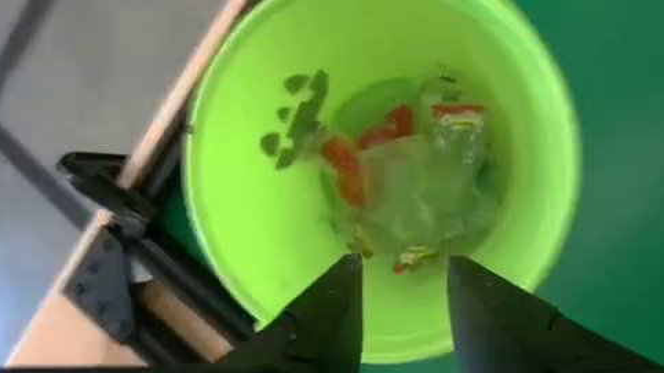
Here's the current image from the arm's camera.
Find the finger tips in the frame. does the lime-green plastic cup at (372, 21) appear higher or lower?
higher
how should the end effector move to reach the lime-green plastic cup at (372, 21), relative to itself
left 8 mm, up 61 mm, forward 117 mm
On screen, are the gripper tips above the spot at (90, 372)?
yes
